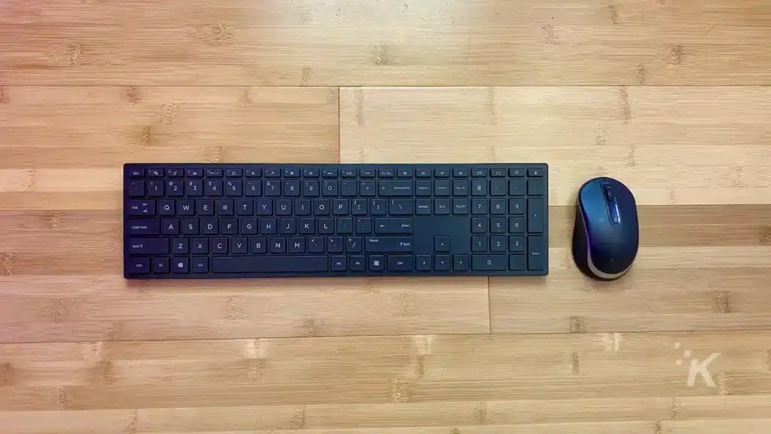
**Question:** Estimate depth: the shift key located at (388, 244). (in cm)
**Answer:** 60.9 centimeters

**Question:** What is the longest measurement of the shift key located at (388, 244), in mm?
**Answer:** 48 millimeters

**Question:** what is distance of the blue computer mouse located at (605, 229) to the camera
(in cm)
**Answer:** 58.6 centimeters

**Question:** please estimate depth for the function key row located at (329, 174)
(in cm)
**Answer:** 60.8 centimeters

